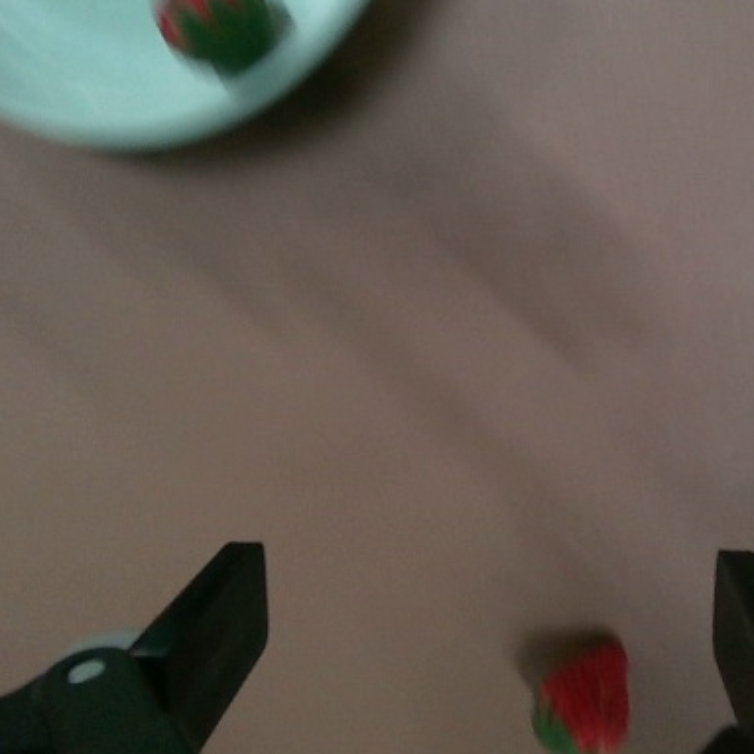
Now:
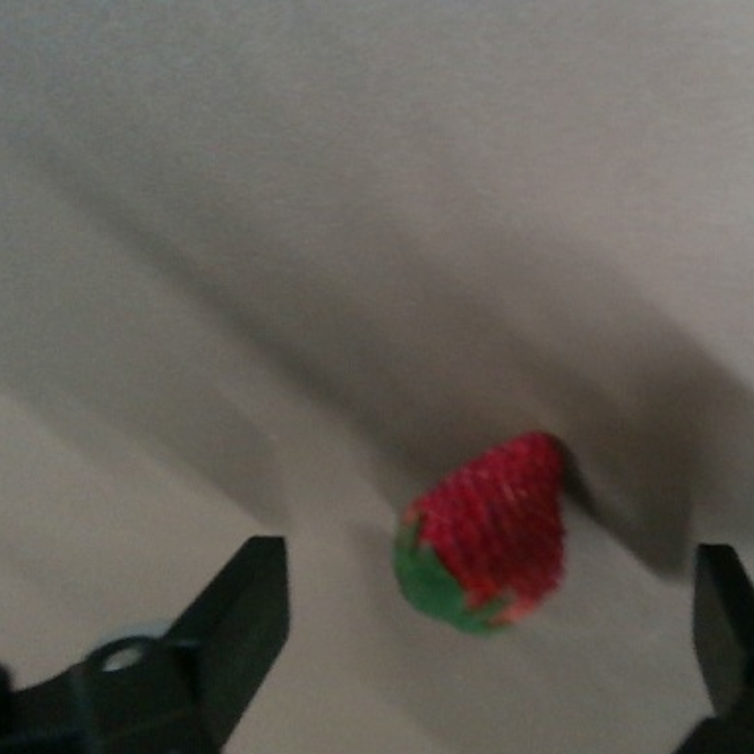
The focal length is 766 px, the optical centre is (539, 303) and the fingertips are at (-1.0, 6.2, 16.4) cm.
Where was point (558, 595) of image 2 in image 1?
[626, 742]
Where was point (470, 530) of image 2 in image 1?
[581, 709]
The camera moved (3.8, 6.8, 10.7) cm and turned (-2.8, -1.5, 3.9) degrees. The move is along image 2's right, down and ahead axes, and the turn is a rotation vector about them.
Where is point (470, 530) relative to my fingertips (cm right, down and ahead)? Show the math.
In image 1: (581, 709)
Lens distortion: small
Without the rotation = (581, 709) rotated by (2.8, 1.5, -3.9) degrees = (626, 659)
Parallax in x = 626 - 470 = 156 px
Pixels from centre = 626 - 539 = 87 px
Depth = (focal length · move right - pixels from centre · move ahead) / parallax = (766 · 3.8 - 87 · 10.7) / 156 = (2910.8 - 930.9) / 156 = 1979.9 / 156 = 12.7 cm
Right of the camera = (x - centre x) · depth / focal length = (470 - 539) · 12.7 / 766 = -1.1 cm
Down from the camera = (y - centre y) · depth / focal length = (530 - 303) · 12.7 / 766 = 3.8 cm
Offset = (right, down, depth) - fingertips = (-1.1, 3.8, 12.7) - (-1.0, 6.2, 16.4) = (-0.1, -2.4, -3.7) cm
Between the fingers? no
